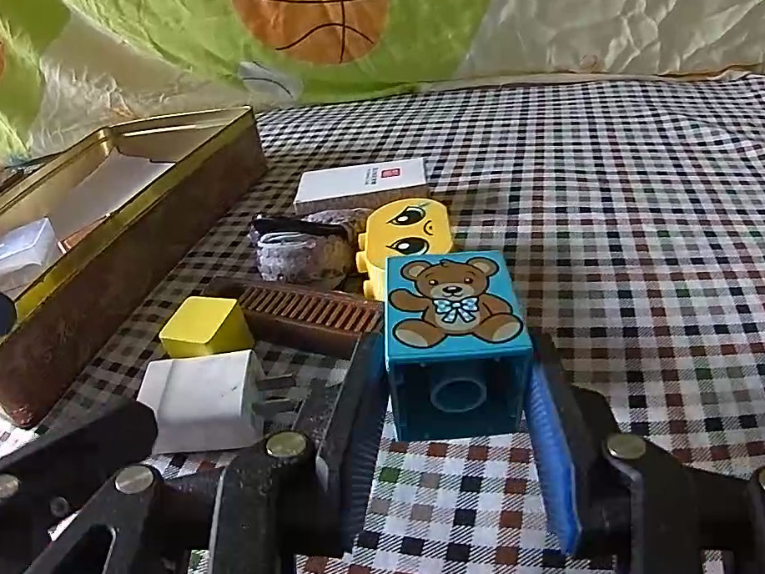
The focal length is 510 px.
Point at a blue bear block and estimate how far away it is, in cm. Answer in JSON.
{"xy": [456, 334], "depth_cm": 10.8}
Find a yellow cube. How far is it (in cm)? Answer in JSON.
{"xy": [206, 327], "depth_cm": 18.9}
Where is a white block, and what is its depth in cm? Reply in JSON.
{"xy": [202, 399], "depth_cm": 15.9}
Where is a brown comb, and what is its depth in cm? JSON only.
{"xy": [313, 319], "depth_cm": 20.1}
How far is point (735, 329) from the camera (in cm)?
18.7
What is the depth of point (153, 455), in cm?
15.7
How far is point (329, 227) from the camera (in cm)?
23.4
